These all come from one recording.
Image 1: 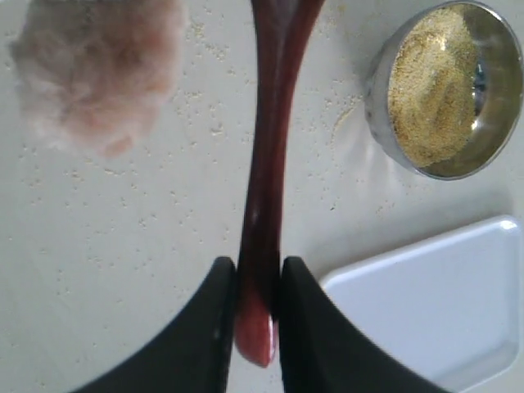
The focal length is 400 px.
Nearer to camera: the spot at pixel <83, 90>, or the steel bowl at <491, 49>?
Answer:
the spot at pixel <83, 90>
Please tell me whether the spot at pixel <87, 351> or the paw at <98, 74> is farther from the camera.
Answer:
the spot at pixel <87, 351>
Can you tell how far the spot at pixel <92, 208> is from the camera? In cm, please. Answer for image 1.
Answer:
30.6 centimeters
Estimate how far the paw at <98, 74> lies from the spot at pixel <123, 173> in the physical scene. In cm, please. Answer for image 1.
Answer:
20.3 centimeters
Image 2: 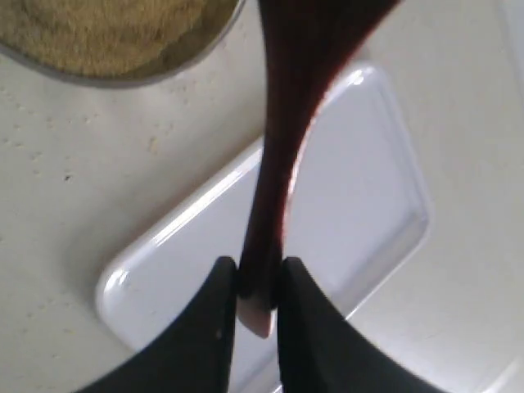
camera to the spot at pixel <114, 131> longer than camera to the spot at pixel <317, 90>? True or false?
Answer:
true
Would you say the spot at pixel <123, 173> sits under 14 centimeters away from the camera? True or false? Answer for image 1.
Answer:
false
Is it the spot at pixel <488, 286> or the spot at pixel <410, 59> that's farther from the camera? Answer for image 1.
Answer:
the spot at pixel <488, 286>
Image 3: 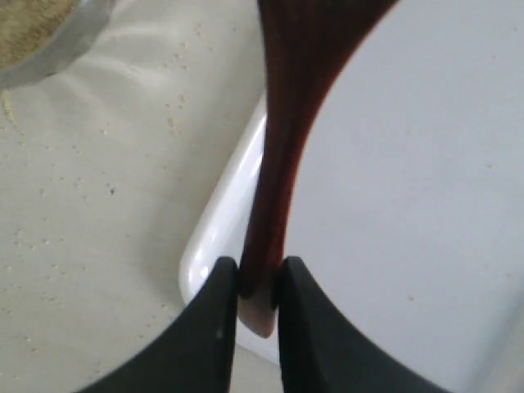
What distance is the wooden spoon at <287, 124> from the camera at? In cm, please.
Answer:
8.8 centimeters
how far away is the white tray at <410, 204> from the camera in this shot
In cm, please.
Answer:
21.9 centimeters
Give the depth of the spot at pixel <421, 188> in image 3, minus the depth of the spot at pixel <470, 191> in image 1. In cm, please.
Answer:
-20.9 centimeters
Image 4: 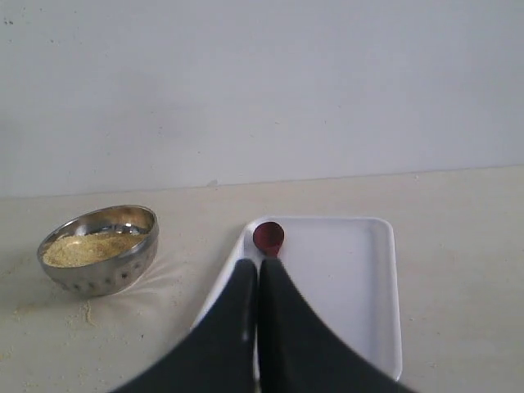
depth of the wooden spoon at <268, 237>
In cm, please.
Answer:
53.1 centimeters
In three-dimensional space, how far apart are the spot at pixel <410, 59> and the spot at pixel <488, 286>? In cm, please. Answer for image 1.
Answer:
29.6 centimeters
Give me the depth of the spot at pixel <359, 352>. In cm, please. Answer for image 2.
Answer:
7.2 centimeters
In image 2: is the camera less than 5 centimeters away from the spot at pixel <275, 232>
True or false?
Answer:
false
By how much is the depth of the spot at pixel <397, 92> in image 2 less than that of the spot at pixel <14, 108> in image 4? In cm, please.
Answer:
39.8 centimeters
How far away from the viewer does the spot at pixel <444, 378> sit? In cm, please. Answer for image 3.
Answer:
21.9 centimeters
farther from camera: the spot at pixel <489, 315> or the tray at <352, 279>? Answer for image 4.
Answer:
the tray at <352, 279>
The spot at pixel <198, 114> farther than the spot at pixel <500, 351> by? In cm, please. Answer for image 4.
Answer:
33.5 centimeters
